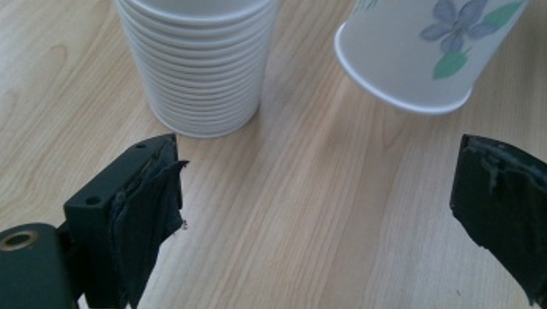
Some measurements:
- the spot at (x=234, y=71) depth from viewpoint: 16 centimeters
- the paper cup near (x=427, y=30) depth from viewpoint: 12 centimeters
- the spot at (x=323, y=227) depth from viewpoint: 20 centimeters
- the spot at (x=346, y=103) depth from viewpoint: 24 centimeters
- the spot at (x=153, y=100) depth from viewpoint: 19 centimeters
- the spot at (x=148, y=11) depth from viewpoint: 13 centimeters
